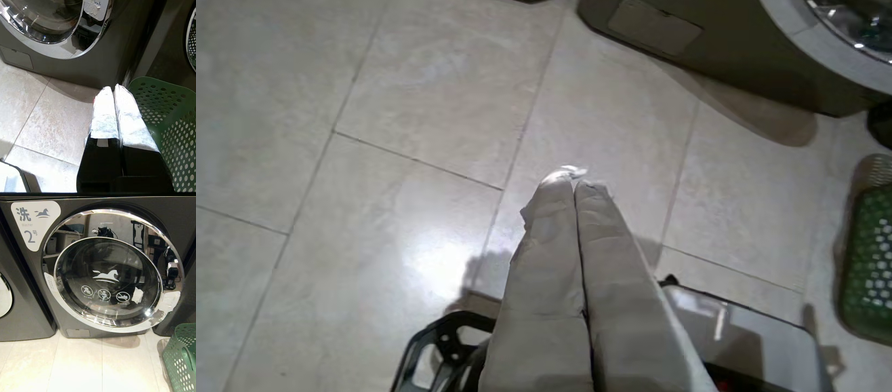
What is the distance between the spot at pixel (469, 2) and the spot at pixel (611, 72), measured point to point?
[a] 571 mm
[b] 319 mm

[b]

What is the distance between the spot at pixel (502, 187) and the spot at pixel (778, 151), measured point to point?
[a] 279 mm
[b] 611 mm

[b]

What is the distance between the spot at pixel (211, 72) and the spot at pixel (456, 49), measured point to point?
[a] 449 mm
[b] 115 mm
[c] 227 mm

[a]

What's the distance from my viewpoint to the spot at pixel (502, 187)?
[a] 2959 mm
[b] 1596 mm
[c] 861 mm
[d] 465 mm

[c]

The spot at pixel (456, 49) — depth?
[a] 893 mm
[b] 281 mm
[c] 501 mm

[a]

